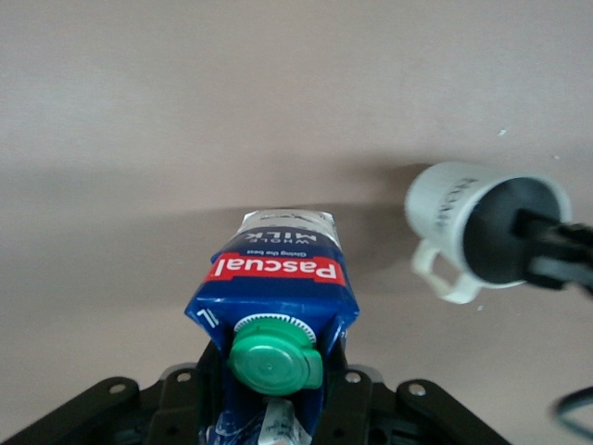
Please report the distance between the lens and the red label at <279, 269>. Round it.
Close to 15 cm.
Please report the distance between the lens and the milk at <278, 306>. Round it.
Close to 13 cm.
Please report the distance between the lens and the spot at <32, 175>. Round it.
Close to 33 cm.
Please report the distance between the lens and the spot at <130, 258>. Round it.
Close to 35 cm.
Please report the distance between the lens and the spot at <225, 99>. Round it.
Close to 32 cm.
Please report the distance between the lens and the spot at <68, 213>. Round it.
Close to 34 cm.
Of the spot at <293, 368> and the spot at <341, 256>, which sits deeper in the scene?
the spot at <341, 256>
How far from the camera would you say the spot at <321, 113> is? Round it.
It's 33 cm away.
